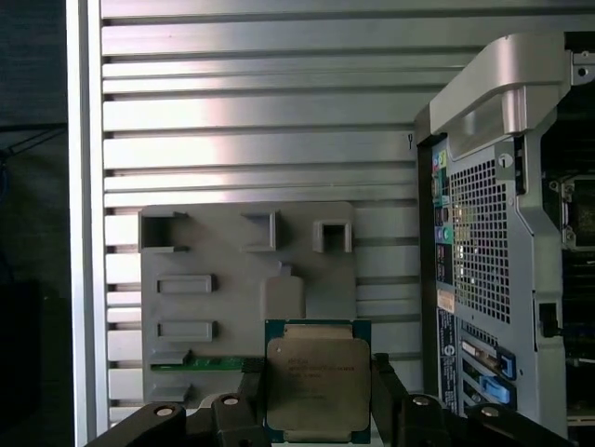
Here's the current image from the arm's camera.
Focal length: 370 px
Prompt: Is the cpu at (316, 384) less than 0.21 metres out from the lens? (Y/N)
Response: Y

Prompt: If I'm looking through this camera, how far away is the grey holder tray at (233, 280)? Roughly is fine.
Response: roughly 0.37 metres

Prompt: what is distance between the grey holder tray at (233, 280) and the point at (575, 25)
Roughly is fine.
Response: roughly 0.45 metres

Prompt: Work out how far the point at (297, 165) is from the camera's viewpoint. Roughly is fine.
Response: roughly 0.38 metres

Prompt: camera to the point at (575, 25) distance pls
Roughly is fine.
Response: roughly 0.39 metres

Prompt: If I'm looking through this camera, how far away is the point at (452, 61)? Roughly is fine.
Response: roughly 0.38 metres

